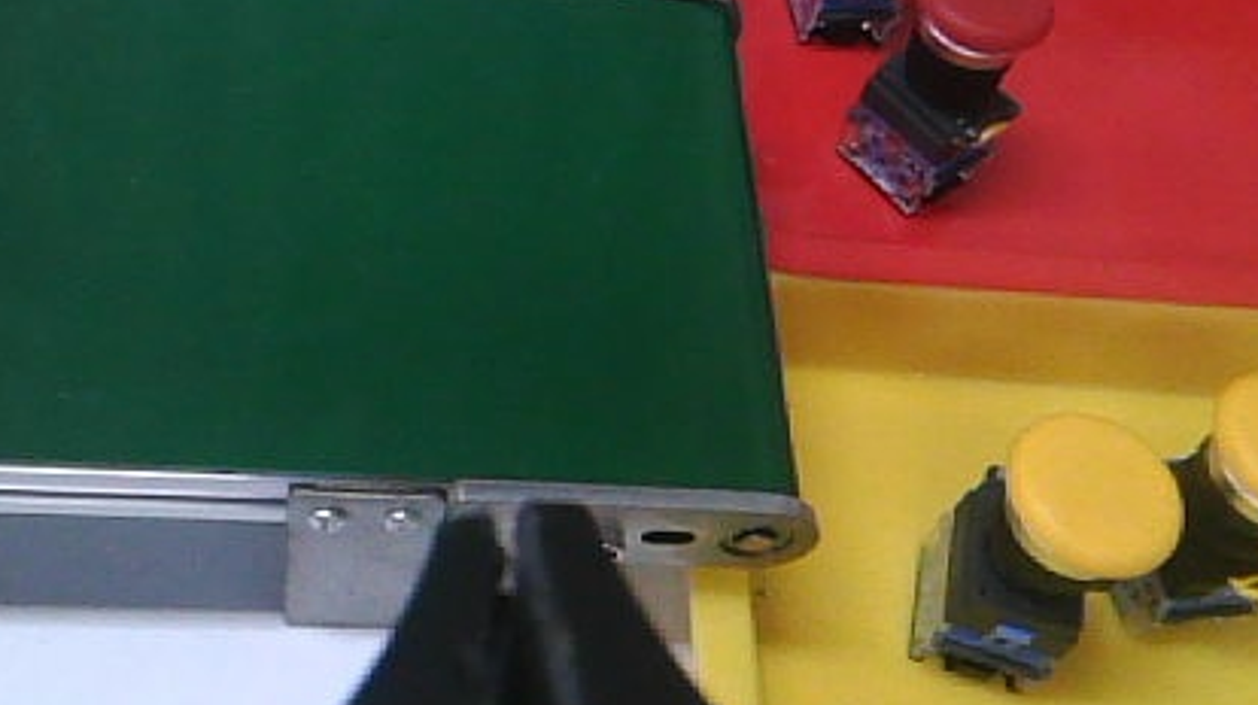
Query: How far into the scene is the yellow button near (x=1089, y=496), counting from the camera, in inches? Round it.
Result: 13 inches.
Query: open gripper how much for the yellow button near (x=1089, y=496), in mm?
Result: Probably around 36 millimetres.
